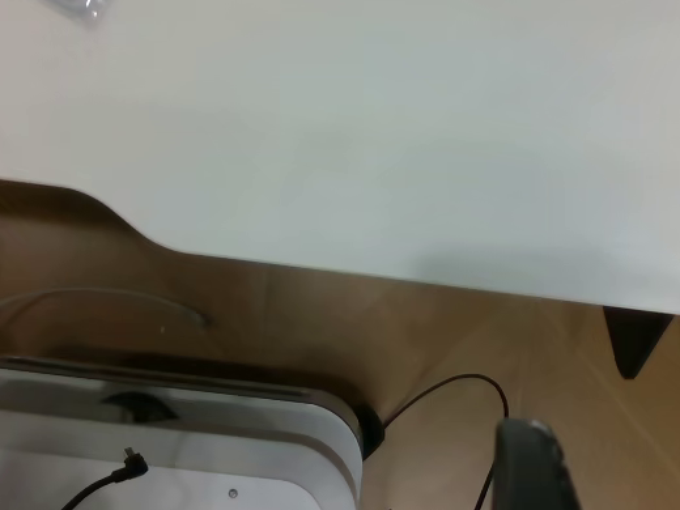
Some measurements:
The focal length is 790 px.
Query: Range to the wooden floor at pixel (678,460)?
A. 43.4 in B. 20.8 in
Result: A. 43.4 in
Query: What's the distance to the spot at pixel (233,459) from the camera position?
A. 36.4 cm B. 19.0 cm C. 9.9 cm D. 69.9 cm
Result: D. 69.9 cm
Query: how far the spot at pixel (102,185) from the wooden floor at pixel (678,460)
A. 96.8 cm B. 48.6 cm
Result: A. 96.8 cm
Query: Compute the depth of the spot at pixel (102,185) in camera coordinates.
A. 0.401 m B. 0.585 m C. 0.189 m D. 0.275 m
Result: A. 0.401 m
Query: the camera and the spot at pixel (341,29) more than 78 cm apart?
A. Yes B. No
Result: B. No
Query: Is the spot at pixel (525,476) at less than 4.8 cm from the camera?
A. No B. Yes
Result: A. No
